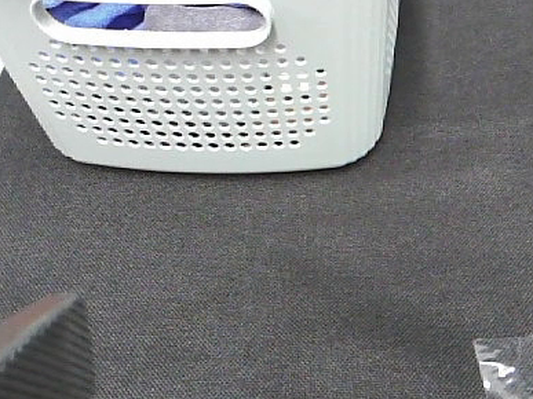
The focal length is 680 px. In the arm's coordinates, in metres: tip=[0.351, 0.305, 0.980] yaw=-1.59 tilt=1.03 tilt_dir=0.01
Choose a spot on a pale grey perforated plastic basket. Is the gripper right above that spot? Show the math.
Pale grey perforated plastic basket: at (211, 96)
Going straight down, the gripper lands: below the picture
Gap right in the picture ≈ -0.088 m
Gap up in the picture ≈ 0.219 m
Picture right, in the arm's axes = (cos(yaw), sin(yaw)) = (cos(-1.59), sin(-1.59)) = (-0.019, -1.000)
Picture up, in the arm's axes = (-sin(yaw), cos(yaw)) = (1.000, -0.019)
Move = gap right × picture right + gap up × picture up = -0.088 × (-0.019, -1.000) + 0.219 × (1.000, -0.019) = (0.221, 0.084) m
New position = tip + move = (0.351, 0.305) + (0.221, 0.084) = (0.572, 0.389) m
Length of the move = √(0.221² + 0.084²) = 0.236 m
Lined up (within 0.02 m)? 0.236 ≥ 0.02, so no
